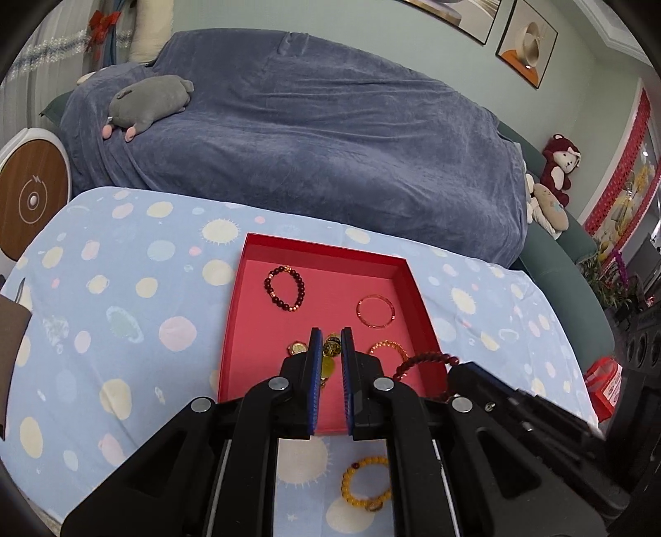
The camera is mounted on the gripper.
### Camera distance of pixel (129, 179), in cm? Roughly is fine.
About 67 cm.

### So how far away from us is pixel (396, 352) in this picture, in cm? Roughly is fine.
About 32 cm.

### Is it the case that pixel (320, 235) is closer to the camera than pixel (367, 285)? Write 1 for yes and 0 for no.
0

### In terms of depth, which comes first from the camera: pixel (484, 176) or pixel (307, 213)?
Pixel (307, 213).

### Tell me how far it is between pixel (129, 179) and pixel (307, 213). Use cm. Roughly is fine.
About 70 cm.

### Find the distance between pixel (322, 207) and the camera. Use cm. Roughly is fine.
About 86 cm.

